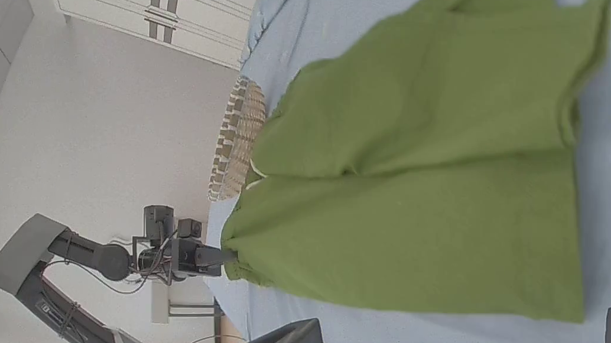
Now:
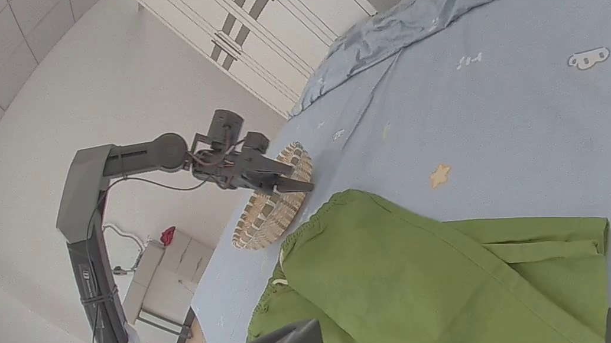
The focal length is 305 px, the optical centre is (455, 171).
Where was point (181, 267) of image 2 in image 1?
hidden
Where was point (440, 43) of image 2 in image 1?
out of view
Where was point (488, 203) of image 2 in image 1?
hidden
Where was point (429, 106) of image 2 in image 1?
out of view
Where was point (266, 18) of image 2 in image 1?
out of view
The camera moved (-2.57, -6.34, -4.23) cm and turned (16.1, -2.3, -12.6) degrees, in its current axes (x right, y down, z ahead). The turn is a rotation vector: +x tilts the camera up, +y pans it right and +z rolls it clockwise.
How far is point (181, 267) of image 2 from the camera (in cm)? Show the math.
In image 1: hidden, so can't triangulate
Depth by eye ≈ 223.2 cm
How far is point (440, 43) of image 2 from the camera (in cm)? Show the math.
In image 1: out of view, so can't triangulate
Depth by eye ≈ 65.3 cm
